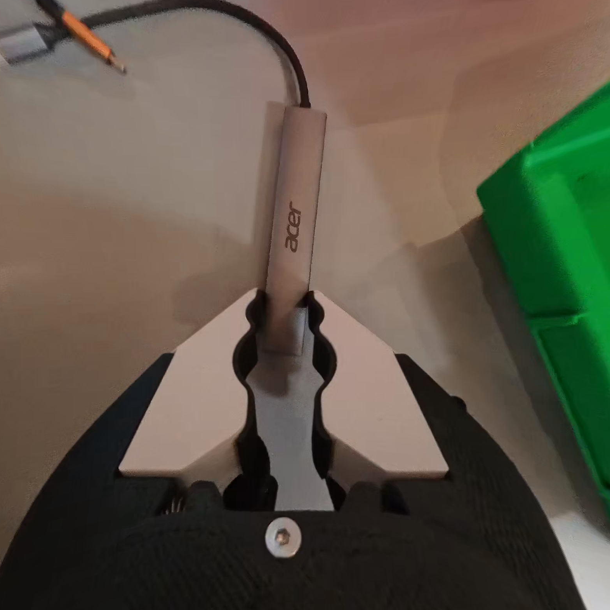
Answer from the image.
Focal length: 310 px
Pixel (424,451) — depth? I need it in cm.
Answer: 6.7 centimeters.
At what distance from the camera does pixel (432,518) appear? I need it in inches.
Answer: 2.2 inches.
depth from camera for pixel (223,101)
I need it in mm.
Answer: 166 millimeters.
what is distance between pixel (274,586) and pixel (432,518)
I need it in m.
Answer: 0.030 meters.
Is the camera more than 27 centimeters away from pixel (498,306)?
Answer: No.
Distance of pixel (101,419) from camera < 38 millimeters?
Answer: No.
